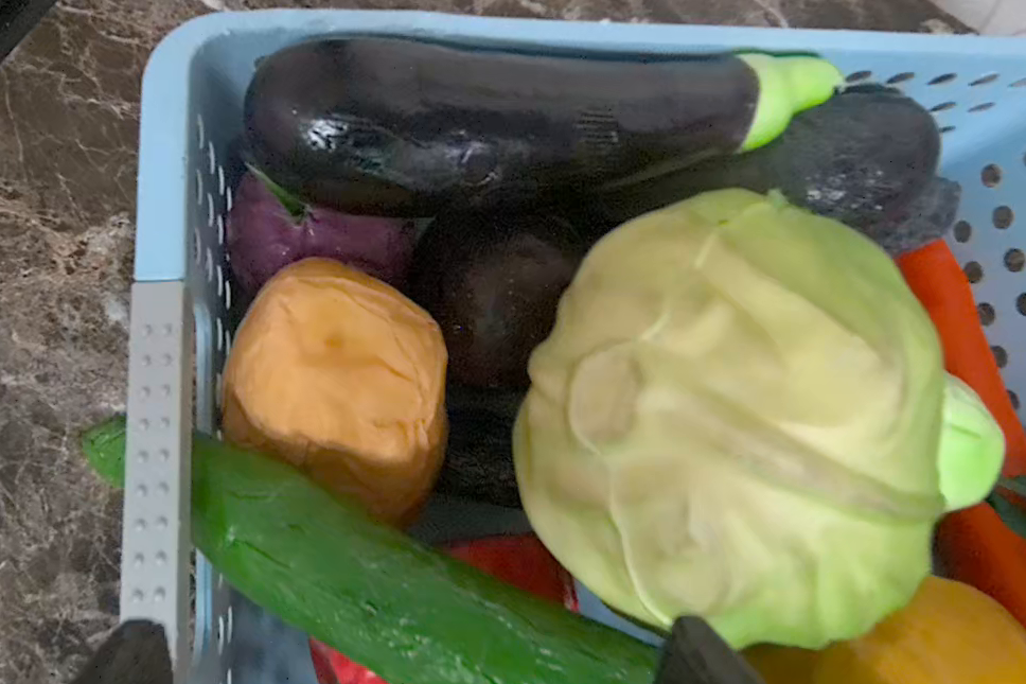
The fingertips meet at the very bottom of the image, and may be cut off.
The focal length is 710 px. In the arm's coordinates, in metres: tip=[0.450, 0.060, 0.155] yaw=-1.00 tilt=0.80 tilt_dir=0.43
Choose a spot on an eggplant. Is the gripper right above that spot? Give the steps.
Eggplant: at (500, 121)
Spot straight below the gripper: (361, 617)
Offset right in the picture ≈ 0.031 m
Offset up in the picture ≈ 0.105 m
Picture right, in the arm's axes = (cos(yaw), sin(yaw)) = (cos(-1.00), sin(-1.00)) = (0.540, -0.841)
Picture up, in the arm's axes = (-sin(yaw), cos(yaw)) = (0.841, 0.540)
Move = offset right * picture right + offset up * picture up = 0.031 * (0.540, -0.841) + 0.105 * (0.841, 0.540) = (0.105, 0.031) m
Target = tip + move = (0.450, 0.060) + (0.105, 0.031) = (0.555, 0.091) m
Length of the move = sqrt(0.105^2 + 0.031^2) = 0.109 m
Lined up (within 0.02 m)? 0.109 >= 0.02, so no
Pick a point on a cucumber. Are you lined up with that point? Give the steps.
Cucumber: at (393, 600)
Spot straight below the gripper: (361, 617)
Offset right in the picture ≈ 0.007 m
Offset up in the picture ≈ 0.003 m
Picture right, in the arm's axes = (cos(yaw), sin(yaw)) = (cos(-1.00), sin(-1.00)) = (0.540, -0.841)
Picture up, in the arm's axes = (-sin(yaw), cos(yaw)) = (0.841, 0.540)
Move = offset right * picture right + offset up * picture up = 0.007 * (0.540, -0.841) + 0.003 * (0.841, 0.540) = (0.006, -0.004) m
Target = tip + move = (0.450, 0.060) + (0.006, -0.004) = (0.456, 0.056) m
Length of the move = sqrt(0.006^2 + (-0.004)^2) = 0.007 m
Lined up (within 0.02 m)? 0.007 < 0.02, so yes
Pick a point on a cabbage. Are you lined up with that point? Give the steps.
Cabbage: at (732, 418)
Spot straight below the gripper: (361, 617)
Offset right in the picture ≈ 0.063 m
Offset up in the picture ≈ 0.033 m
Picture right, in the arm's axes = (cos(yaw), sin(yaw)) = (cos(-1.00), sin(-1.00)) = (0.540, -0.841)
Picture up, in the arm's axes = (-sin(yaw), cos(yaw)) = (0.841, 0.540)
Move = offset right * picture right + offset up * picture up = 0.063 * (0.540, -0.841) + 0.033 * (0.841, 0.540) = (0.062, -0.035) m
Target = tip + move = (0.450, 0.060) + (0.062, -0.035) = (0.512, 0.025) m
Length of the move = sqrt(0.062^2 + (-0.035)^2) = 0.071 m
Lined up (within 0.02 m)? 0.071 >= 0.02, so no
